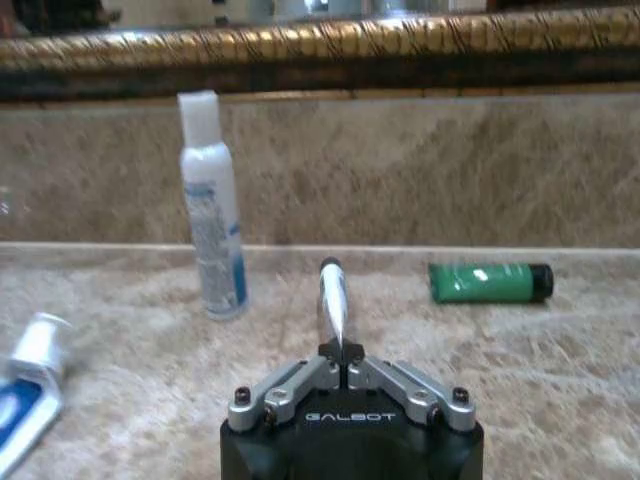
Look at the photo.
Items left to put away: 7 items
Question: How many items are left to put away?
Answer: There are 7 items left to put away.

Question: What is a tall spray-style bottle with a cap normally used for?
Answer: Holding and dispensing liquid or spray

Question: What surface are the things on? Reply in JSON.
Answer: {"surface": "mottled beige-brown stone-like countertop"}

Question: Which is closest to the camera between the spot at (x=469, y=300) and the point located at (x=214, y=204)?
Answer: The point located at (x=214, y=204).

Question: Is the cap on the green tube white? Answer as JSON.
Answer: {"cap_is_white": false, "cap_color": "black"}

